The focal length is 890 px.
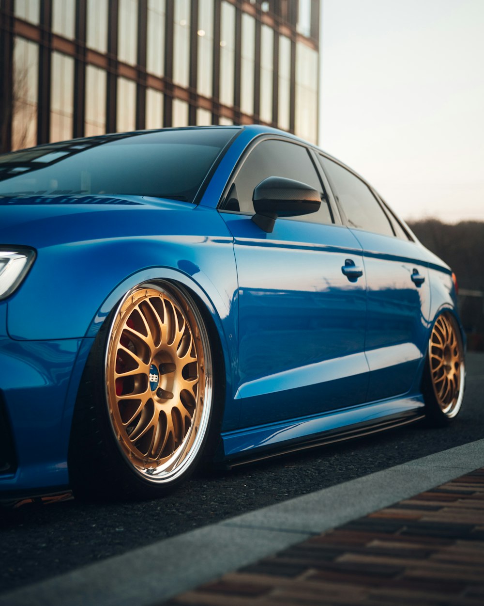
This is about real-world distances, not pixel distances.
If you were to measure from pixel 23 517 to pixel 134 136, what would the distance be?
84.5 inches

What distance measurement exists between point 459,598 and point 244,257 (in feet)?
6.85

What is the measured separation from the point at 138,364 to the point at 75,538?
71 cm

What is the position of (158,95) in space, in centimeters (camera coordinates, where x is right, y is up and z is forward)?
(-316, 787, 3397)

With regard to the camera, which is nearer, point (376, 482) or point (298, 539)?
point (298, 539)

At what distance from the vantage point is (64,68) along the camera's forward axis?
29359 millimetres

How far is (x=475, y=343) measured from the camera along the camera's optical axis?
2941cm

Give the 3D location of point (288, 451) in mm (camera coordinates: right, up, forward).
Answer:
(211, -675, 4078)

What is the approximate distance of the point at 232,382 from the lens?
3.62 metres

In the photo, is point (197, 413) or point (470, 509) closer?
point (470, 509)

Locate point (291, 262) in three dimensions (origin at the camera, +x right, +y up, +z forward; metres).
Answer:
(0.23, 0.19, 4.06)

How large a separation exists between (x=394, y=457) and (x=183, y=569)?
258 centimetres

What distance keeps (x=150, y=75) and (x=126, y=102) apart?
173 cm

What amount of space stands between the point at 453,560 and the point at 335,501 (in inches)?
26.2

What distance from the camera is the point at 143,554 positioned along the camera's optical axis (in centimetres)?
216

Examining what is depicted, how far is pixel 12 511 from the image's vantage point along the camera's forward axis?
316cm

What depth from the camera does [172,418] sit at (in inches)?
134

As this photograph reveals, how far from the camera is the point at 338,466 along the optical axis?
13.6 feet

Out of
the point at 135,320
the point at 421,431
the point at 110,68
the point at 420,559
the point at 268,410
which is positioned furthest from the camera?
the point at 110,68

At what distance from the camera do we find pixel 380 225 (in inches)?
214

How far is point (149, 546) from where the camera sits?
7.33 ft

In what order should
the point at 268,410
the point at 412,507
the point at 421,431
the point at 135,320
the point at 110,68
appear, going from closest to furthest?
the point at 412,507
the point at 135,320
the point at 268,410
the point at 421,431
the point at 110,68
